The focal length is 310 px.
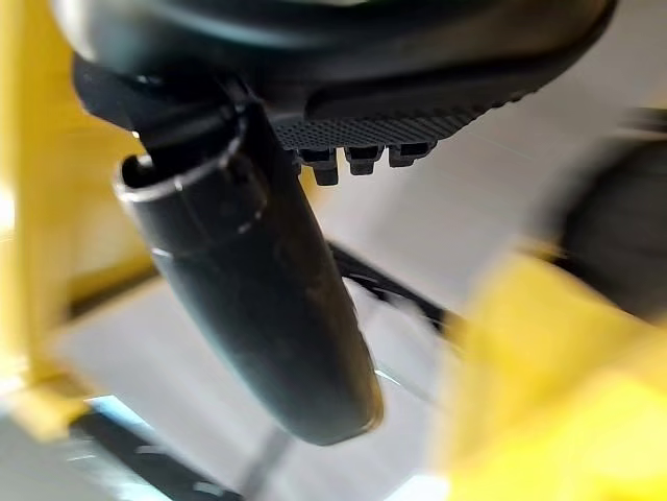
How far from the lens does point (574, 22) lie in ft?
0.150

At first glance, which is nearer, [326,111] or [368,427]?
[326,111]

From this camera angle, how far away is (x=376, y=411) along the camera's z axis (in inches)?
3.26

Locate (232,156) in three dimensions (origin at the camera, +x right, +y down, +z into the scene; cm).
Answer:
(-1.5, -1.5, 4.6)

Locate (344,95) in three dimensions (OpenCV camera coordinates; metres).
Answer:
(0.002, -0.027, 0.052)

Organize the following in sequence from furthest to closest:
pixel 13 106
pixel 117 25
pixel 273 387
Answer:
pixel 13 106
pixel 273 387
pixel 117 25

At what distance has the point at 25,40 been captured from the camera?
0.118 metres

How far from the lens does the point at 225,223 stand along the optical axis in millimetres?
48

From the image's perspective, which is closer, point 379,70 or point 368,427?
point 379,70

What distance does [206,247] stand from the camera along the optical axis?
49 mm

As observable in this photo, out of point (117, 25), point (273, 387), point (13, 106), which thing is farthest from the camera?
point (13, 106)

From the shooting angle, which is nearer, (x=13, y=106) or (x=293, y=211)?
(x=293, y=211)

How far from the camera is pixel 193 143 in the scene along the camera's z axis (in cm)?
4.8

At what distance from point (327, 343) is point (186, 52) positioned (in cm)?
5.4

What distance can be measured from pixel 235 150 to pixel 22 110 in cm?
17.1

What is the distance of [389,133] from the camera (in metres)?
0.067

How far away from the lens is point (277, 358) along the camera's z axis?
62 mm

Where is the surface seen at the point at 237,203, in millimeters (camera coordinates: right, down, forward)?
(-14, -9, 47)

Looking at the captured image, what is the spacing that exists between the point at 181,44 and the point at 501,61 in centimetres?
4.7

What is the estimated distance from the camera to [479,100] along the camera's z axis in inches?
2.14

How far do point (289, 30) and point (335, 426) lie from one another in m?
0.079

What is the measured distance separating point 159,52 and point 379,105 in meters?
0.034
